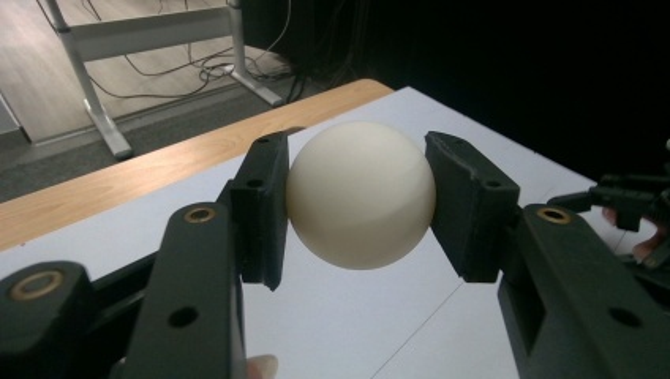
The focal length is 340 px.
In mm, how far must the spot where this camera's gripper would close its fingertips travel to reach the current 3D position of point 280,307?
230

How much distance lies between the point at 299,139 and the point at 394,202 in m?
0.415

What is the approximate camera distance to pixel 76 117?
5.481 ft

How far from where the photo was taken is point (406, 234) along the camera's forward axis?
3.91 inches

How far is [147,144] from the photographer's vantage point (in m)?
1.567

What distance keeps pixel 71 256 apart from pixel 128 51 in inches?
63.90

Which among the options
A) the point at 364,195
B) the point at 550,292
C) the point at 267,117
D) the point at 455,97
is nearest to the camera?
the point at 550,292

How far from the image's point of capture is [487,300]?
0.329 metres

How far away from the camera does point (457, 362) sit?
0.283 metres

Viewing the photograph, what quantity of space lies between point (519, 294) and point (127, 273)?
0.087 meters

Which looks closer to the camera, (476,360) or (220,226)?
(220,226)

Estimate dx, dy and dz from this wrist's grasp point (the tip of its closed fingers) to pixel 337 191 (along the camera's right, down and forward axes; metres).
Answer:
(-0.004, 0.005, -0.012)

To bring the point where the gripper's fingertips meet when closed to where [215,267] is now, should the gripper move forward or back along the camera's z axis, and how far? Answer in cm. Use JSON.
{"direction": "back", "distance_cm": 4.6}

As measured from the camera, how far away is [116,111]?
1744 mm

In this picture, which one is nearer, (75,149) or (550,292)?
(550,292)

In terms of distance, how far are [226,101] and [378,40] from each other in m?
0.906

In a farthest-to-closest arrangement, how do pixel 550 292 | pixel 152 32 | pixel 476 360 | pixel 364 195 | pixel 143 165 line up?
1. pixel 152 32
2. pixel 143 165
3. pixel 476 360
4. pixel 364 195
5. pixel 550 292

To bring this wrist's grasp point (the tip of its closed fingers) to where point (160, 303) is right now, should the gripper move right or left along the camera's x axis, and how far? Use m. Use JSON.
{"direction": "left", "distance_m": 0.032}

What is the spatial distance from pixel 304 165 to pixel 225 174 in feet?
1.138

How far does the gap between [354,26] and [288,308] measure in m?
1.509

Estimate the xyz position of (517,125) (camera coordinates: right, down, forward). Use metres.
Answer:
(0.630, -0.222, 1.176)

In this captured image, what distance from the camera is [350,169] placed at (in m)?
0.097

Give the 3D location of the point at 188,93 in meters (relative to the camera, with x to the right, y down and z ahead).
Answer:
(-0.835, -0.549, 1.956)

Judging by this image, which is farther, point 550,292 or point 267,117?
point 267,117

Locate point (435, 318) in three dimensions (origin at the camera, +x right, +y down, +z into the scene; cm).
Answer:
(9.1, 11.7, 31.0)

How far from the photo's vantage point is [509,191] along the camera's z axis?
0.264 feet

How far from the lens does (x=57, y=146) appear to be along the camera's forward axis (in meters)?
1.499
